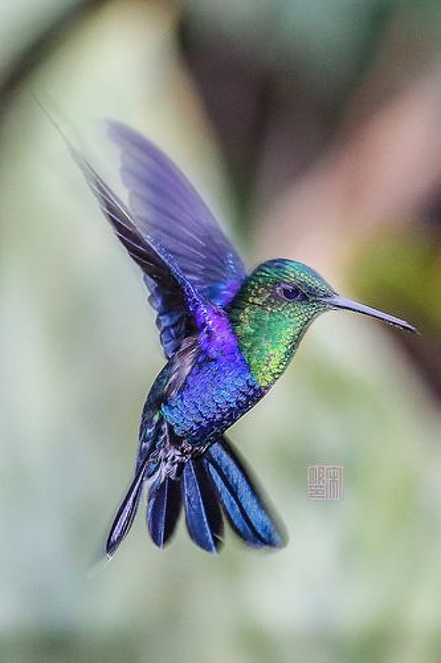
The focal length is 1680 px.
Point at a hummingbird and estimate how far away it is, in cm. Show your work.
Location: (203, 348)
Endpoints: (163, 153), (219, 546)
Size in the image = √((219 − 163)² + (546 − 153)²) = 397 px
Physical size ≈ 8.6 cm
Distance from the camera = focal length × physical size / size in the image = 1680 × 8.6 / 397 = 36.4 cm
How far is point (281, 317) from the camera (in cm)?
35.8
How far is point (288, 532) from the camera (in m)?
0.390
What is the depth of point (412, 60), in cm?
39.5
